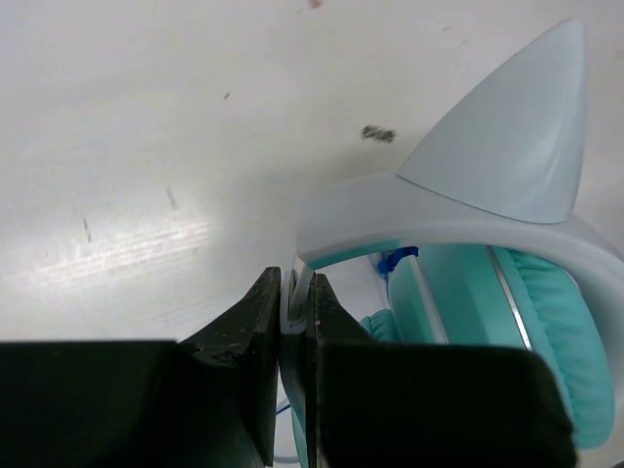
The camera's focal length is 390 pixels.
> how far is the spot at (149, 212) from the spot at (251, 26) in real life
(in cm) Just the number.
16.4
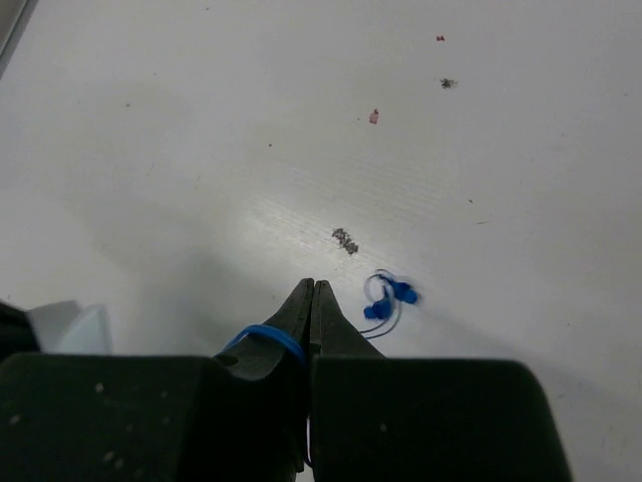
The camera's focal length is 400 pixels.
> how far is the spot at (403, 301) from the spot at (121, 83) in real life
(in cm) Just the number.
41.5
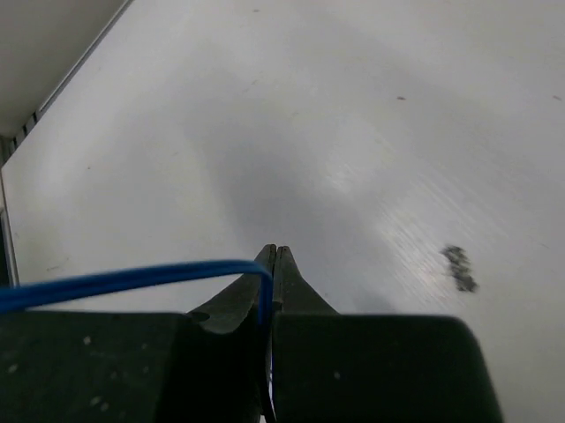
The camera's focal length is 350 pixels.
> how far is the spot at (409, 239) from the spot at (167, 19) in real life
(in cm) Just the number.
40.6
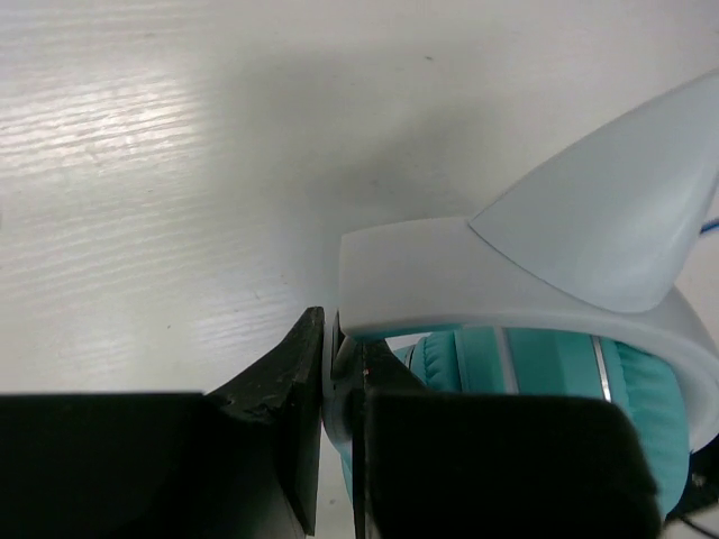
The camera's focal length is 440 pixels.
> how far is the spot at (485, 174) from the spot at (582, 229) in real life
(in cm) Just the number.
17.4
